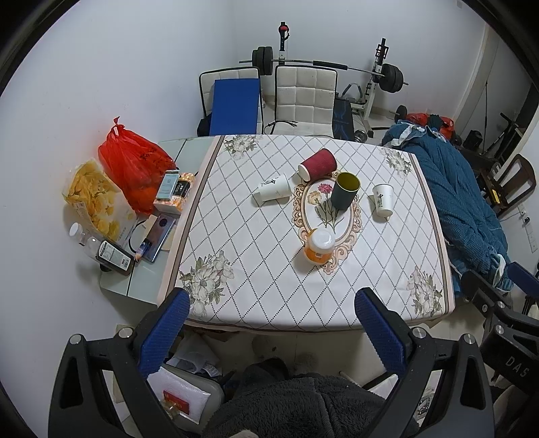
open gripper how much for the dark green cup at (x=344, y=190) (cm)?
~6.6 centimeters

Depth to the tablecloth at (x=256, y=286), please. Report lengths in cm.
~52.0 centimeters

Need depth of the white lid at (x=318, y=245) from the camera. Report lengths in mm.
~472 millimeters

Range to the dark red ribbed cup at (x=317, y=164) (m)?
~0.628 meters

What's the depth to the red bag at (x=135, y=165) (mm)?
~545 millimeters

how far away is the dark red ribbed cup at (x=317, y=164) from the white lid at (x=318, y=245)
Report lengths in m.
~0.293 meters

